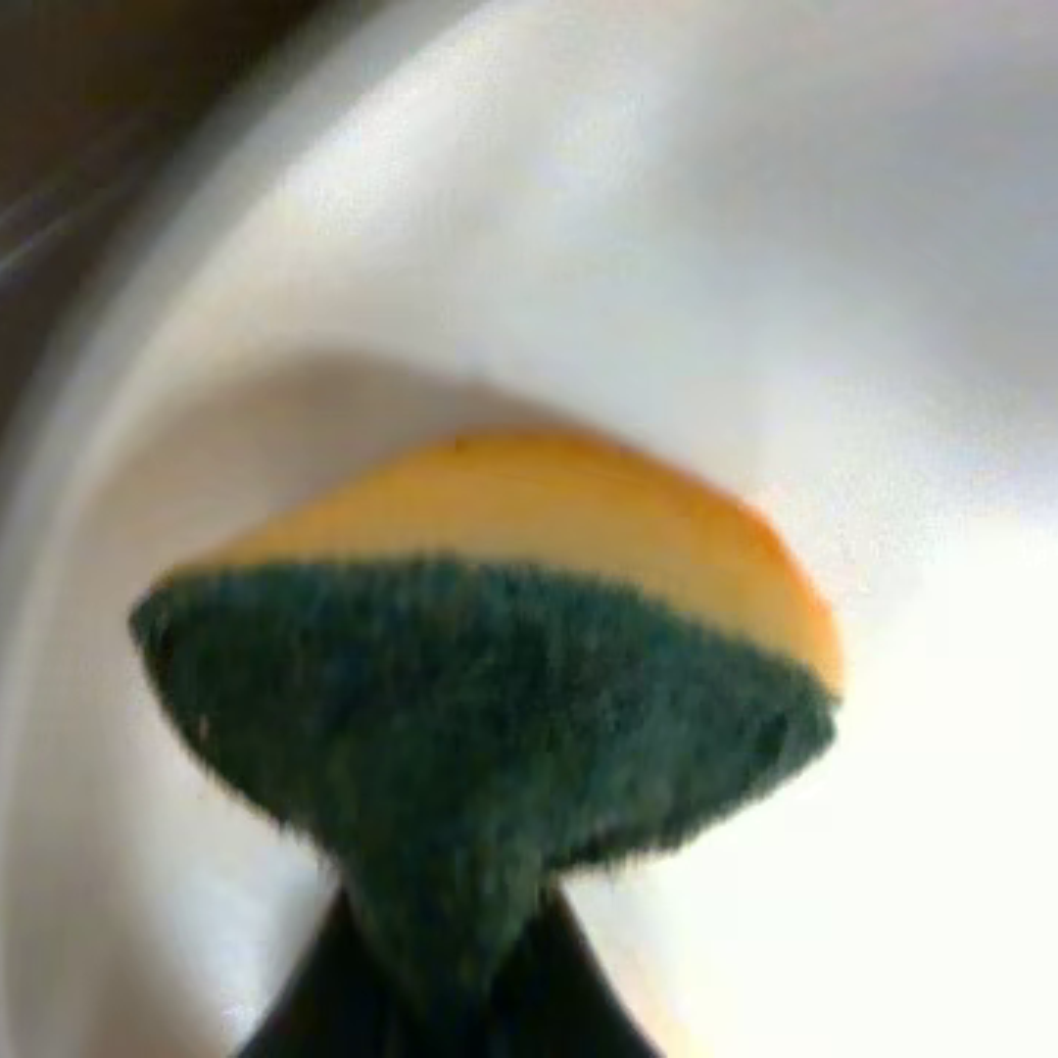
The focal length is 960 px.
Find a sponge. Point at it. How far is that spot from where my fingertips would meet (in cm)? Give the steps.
Where the fingertips would meet: pixel (450, 869), depth ≈ 9.5 cm
Sponge: pixel (498, 665), depth ≈ 7.0 cm
Forward = object depth - fingertip depth = 7.0 - 9.5 = -2.5 cm
Right of the fingertips ≈ 0.4 cm
Down from the fingertips ≈ -2.4 cm
Straight-line distance = √(forward² + right² + down²) = √((-2.5)² + 0.4² + (-2.4)²) = 3.5 cm
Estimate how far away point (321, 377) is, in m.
0.089
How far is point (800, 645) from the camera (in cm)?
8.3
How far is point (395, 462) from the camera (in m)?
0.088
